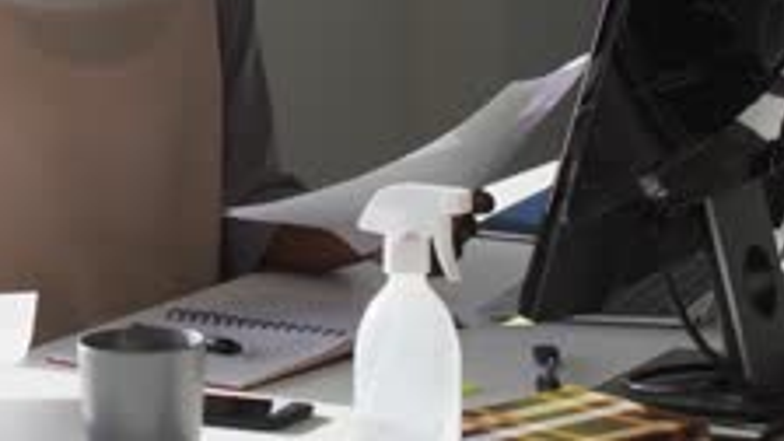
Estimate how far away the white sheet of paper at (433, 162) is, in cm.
229.9
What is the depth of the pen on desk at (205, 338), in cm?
228.5
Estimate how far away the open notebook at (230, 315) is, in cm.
238.9
